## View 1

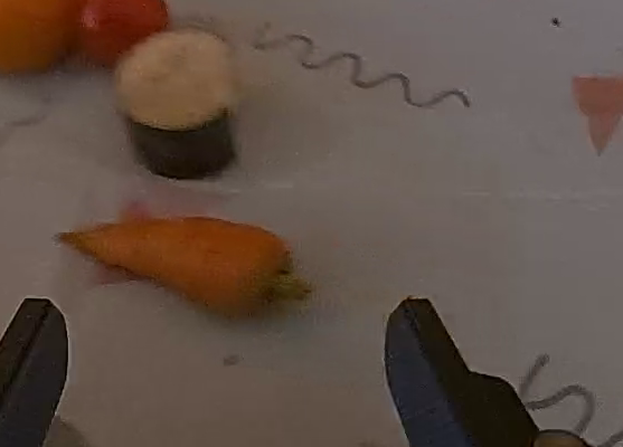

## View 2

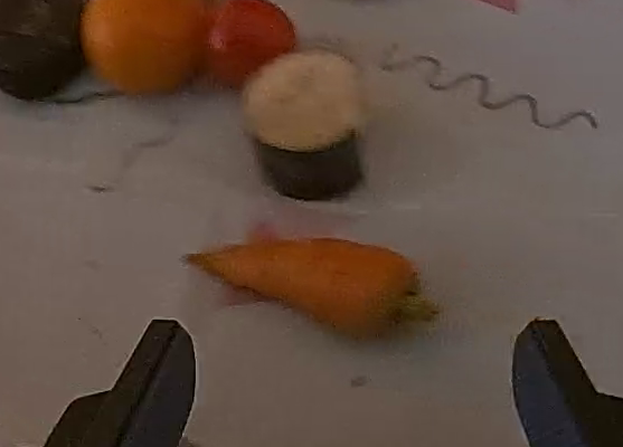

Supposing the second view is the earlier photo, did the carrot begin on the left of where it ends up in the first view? no
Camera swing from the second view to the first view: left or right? right
